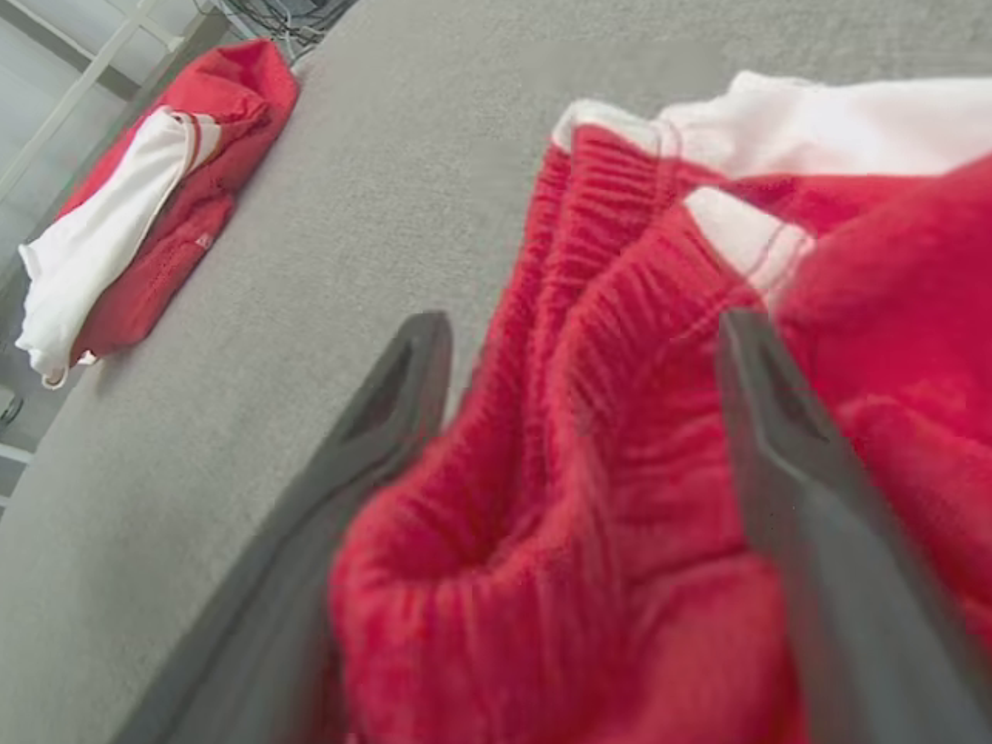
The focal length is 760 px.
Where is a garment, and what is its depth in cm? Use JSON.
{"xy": [114, 253], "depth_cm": 36.2}
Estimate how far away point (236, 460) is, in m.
0.241
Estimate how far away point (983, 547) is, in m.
0.085
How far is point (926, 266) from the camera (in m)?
0.096
